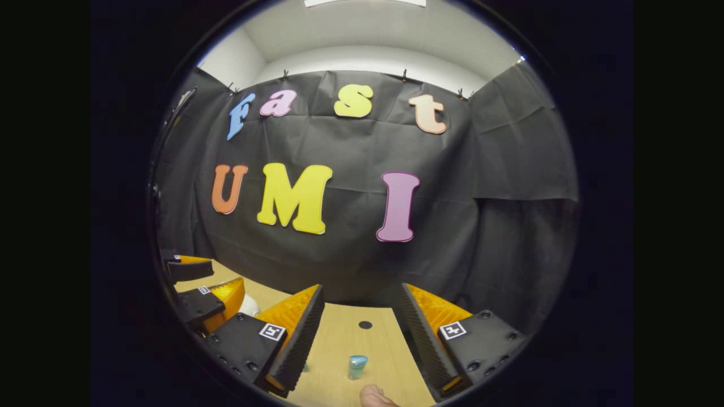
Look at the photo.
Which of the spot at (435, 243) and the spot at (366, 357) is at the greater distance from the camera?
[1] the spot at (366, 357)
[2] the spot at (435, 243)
2
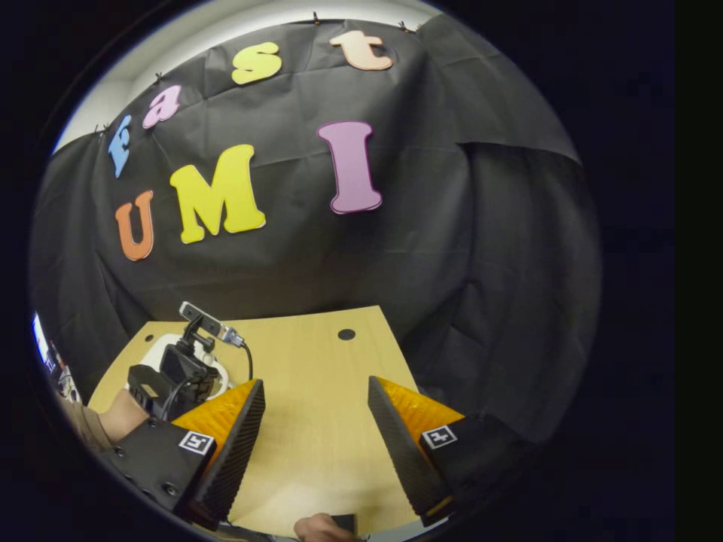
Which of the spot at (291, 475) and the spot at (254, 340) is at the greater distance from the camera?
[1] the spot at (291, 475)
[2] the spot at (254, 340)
2
